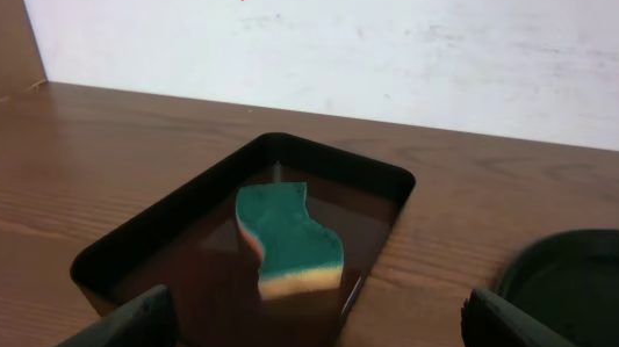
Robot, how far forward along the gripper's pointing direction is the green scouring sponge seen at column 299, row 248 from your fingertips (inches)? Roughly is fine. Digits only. 7
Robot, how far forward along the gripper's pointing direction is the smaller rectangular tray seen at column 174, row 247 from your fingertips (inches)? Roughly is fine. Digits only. 8
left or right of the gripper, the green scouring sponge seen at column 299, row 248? left
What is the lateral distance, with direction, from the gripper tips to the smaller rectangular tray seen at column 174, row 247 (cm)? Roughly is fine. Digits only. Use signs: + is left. 13
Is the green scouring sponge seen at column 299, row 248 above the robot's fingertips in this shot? yes
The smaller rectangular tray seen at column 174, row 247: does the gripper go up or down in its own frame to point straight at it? down
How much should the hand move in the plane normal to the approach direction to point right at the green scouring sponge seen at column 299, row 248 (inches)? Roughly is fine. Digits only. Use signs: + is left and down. 1, 4
